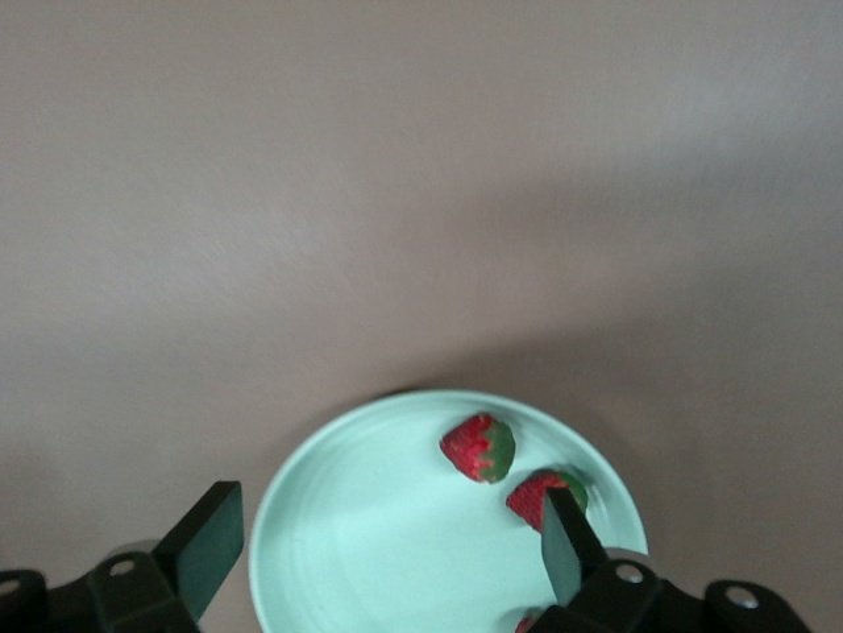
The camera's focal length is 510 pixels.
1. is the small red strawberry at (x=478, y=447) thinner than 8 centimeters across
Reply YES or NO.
YES.
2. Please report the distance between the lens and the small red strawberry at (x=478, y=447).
~24.4 centimeters.
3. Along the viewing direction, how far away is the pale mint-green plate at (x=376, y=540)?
~28.1 centimeters.
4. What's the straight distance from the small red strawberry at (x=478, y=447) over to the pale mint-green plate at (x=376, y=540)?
~8.8 centimeters.
